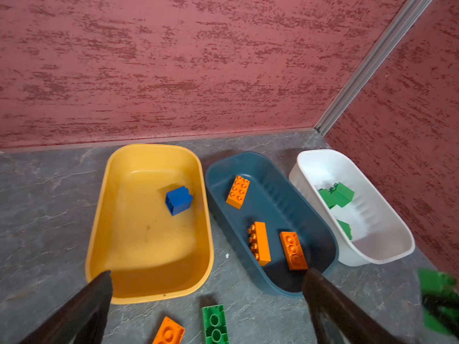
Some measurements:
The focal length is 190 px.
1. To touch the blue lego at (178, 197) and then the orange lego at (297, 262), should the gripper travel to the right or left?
right
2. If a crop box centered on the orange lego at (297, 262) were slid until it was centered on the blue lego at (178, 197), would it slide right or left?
left
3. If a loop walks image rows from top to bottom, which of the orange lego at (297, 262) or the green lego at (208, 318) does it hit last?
the green lego
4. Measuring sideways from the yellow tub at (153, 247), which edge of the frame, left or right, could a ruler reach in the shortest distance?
left
